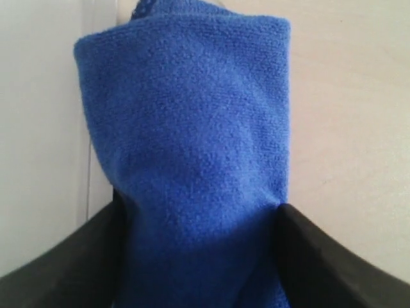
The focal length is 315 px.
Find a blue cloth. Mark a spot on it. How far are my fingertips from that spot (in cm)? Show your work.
Where the fingertips would meet: at (202, 224), depth ≈ 12.0 cm
Blue cloth: at (186, 109), depth ≈ 10.6 cm
Ahead = object depth - fingertip depth = 10.6 - 12.0 = -1.4 cm
Right of the fingertips ≈ -0.5 cm
Down from the fingertips ≈ -4.2 cm
Total distance = sqrt(ahead^2 + right^2 + down^2) = sqrt((-1.4)^2 + (-0.5)^2 + (-4.2)^2) = 4.5 cm
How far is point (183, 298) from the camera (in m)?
0.099
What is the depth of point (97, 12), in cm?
14.5
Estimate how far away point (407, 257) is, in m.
0.164
